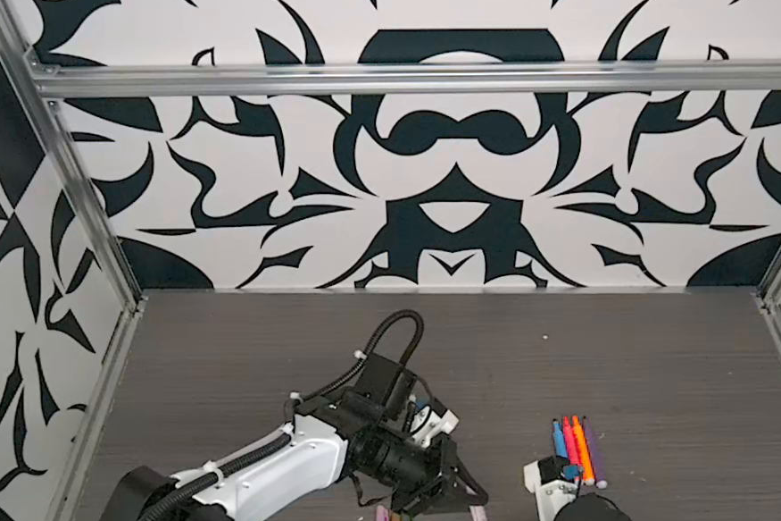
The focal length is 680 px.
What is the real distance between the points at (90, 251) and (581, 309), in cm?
87.3
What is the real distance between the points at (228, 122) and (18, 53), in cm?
27.9
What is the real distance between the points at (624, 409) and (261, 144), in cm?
70.2
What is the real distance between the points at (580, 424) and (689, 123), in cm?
48.6
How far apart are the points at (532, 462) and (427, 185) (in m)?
0.55
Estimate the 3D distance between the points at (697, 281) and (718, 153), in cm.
27.1
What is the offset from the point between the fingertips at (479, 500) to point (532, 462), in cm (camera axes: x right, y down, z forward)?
5.3, -5.9, -7.6
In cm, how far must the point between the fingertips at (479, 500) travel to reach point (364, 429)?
23.6
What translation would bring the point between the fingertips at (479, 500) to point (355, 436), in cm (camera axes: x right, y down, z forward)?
-13.6, -9.9, -17.4
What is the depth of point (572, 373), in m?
1.12
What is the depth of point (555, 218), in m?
1.16
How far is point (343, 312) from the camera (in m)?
1.24
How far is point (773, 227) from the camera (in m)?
1.17
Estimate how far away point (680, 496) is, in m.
0.98
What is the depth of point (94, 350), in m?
1.16
